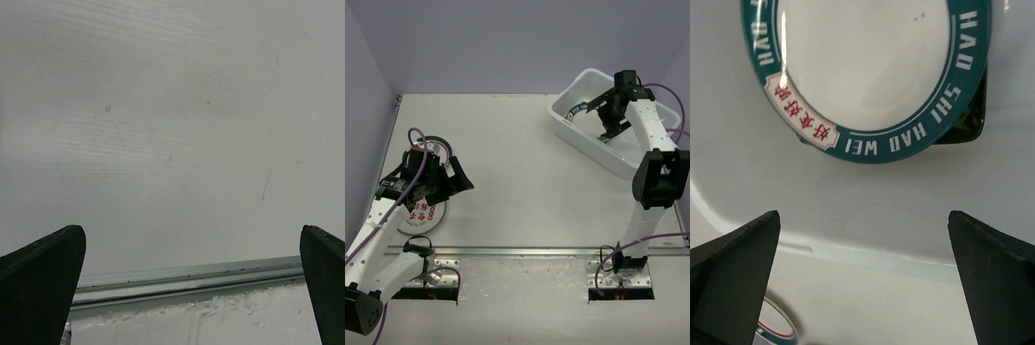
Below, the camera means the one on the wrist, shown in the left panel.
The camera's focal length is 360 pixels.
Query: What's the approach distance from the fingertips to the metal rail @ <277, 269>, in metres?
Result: 0.118 metres along the approach axis.
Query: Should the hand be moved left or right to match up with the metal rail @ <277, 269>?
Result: Right, judging by the image.
